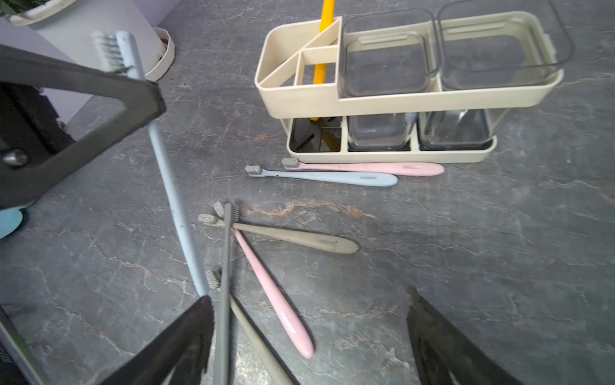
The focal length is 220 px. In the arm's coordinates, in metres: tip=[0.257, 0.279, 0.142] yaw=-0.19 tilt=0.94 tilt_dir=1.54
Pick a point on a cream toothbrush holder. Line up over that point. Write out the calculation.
Cream toothbrush holder: at (366, 99)
Going straight down, the gripper lands at: (338, 305)
Gap right in the image ≈ 0.039 m
Gap up in the image ≈ 0.142 m
Image right, in the arm's axes = (cos(yaw), sin(yaw)) = (cos(-0.19), sin(-0.19)) = (0.982, -0.189)
Image up, in the arm's axes = (-sin(yaw), cos(yaw)) = (0.189, 0.982)
Move = gap right · image right + gap up · image up = 0.039 · (0.982, -0.189) + 0.142 · (0.189, 0.982) = (0.065, 0.132) m
New position = tip + move = (0.257, 0.279) + (0.065, 0.132) = (0.322, 0.411) m
Length of the move = √(0.065² + 0.132²) = 0.147 m
Lined up to begin with (within 0.02 m)? 0.147 ≥ 0.02, so no
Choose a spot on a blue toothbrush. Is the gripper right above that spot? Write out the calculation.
Blue toothbrush: at (326, 176)
Going straight down, the gripper lands at: (338, 305)
Gap right in the image ≈ -0.007 m
Gap up in the image ≈ 0.128 m
Image right, in the arm's axes = (cos(yaw), sin(yaw)) = (cos(-0.19), sin(-0.19)) = (0.982, -0.189)
Image up, in the arm's axes = (-sin(yaw), cos(yaw)) = (0.189, 0.982)
Move = gap right · image right + gap up · image up = -0.007 · (0.982, -0.189) + 0.128 · (0.189, 0.982) = (0.017, 0.127) m
New position = tip + move = (0.257, 0.279) + (0.017, 0.127) = (0.274, 0.406) m
Length of the move = √(0.017² + 0.127²) = 0.128 m
Lined up (within 0.02 m)? 0.128 ≥ 0.02, so no
